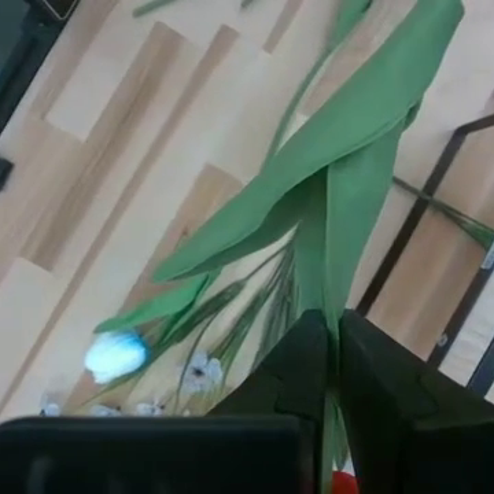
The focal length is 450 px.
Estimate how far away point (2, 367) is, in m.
0.345
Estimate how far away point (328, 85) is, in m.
0.365
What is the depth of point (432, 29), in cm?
8.8
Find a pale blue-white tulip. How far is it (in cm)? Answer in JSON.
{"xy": [114, 356], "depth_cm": 33.0}
